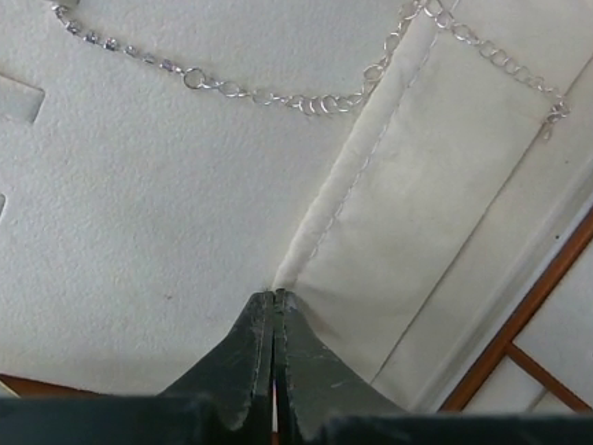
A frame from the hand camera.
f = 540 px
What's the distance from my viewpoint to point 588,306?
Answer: It's 133 mm away.
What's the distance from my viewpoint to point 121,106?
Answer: It's 115 mm away.
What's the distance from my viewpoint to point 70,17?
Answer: It's 104 mm away.
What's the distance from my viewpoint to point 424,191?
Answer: It's 147 mm away.
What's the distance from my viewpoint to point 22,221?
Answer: It's 119 mm away.
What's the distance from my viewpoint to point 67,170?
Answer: It's 117 mm away.
